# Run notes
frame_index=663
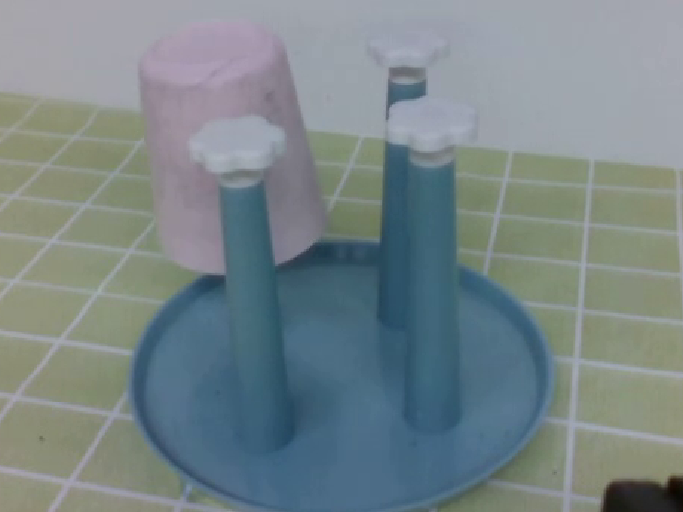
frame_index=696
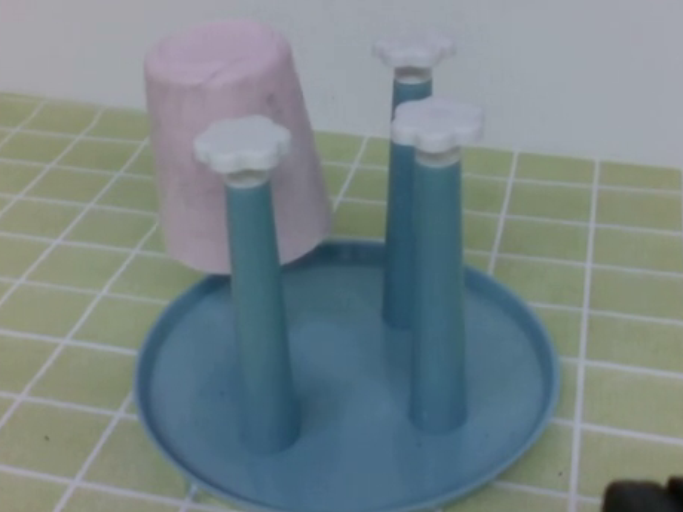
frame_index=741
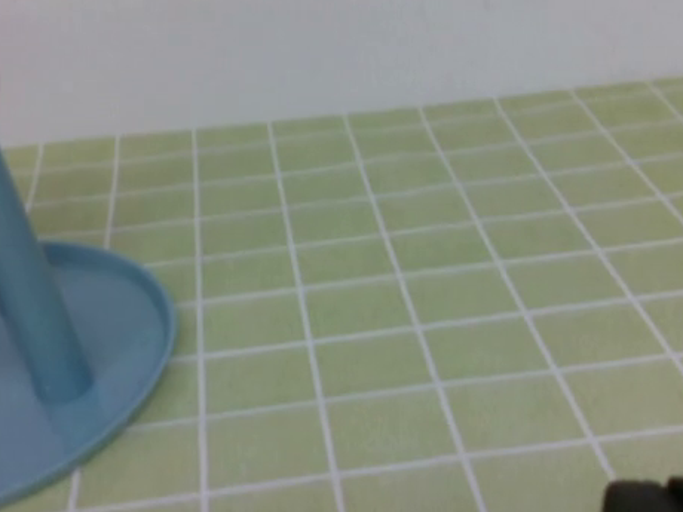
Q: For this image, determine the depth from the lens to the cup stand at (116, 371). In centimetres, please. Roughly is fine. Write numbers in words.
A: Forty centimetres
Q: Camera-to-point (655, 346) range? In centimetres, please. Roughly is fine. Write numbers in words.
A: Forty centimetres
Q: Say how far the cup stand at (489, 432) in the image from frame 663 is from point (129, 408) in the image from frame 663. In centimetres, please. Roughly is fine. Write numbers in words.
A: Sixteen centimetres
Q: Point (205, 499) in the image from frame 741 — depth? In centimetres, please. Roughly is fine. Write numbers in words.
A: Thirty-four centimetres
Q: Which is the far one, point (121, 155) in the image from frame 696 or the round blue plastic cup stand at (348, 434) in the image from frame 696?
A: Point (121, 155) in the image from frame 696
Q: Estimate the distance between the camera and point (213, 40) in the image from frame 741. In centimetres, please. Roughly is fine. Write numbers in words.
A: Fifty-eight centimetres
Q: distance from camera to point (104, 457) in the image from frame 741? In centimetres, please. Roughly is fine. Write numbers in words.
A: Thirty-six centimetres
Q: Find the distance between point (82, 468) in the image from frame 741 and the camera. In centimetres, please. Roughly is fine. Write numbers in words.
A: Thirty-five centimetres
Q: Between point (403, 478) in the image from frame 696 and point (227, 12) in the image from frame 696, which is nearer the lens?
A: Point (403, 478) in the image from frame 696
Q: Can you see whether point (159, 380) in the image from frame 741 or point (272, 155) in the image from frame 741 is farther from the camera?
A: Point (272, 155) in the image from frame 741
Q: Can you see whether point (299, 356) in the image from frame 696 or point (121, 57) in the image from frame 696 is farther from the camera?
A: Point (121, 57) in the image from frame 696
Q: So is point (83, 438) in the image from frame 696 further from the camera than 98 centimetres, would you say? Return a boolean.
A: False
